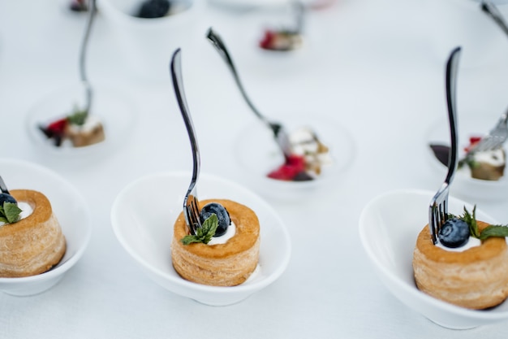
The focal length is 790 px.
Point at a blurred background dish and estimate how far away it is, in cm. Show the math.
Position in the image: (270, 156)
Edge pixels: (238, 161), (355, 148)
Size in the image = sqrt((355 - 238)^2 + (161 - 148)^2) = 118 px
Actual size: about 8.0 cm
Depth = focal length * actual size / size in the image = 790 * 8.0 / 118 = 53.6 cm
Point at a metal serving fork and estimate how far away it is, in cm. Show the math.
Position in the image: (445, 189)
Edge pixels: (436, 242), (458, 47)
Size in the image = sqrt((458 - 436)^2 + (242 - 47)^2) = 196 px
Actual size: about 10.6 cm
Depth = focal length * actual size / size in the image = 790 * 10.6 / 196 = 42.7 cm
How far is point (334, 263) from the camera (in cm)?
46.6
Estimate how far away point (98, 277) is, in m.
0.458
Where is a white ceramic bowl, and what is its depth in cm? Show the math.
Position in the image: (158, 232)
Edge pixels: (113, 206), (286, 263)
Size in the image = sqrt((286 - 113)^2 + (263 - 206)^2) = 182 px
Actual size: about 10.4 cm
Depth = focal length * actual size / size in the image = 790 * 10.4 / 182 = 45.1 cm
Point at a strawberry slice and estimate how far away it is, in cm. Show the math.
Position in the image: (289, 169)
Edge pixels: (269, 177), (304, 160)
Size in the image = sqrt((304 - 269)^2 + (177 - 160)^2) = 39 px
Actual size: about 2.6 cm
Depth = focal length * actual size / size in the image = 790 * 2.6 / 39 = 52.7 cm
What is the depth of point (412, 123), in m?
0.567
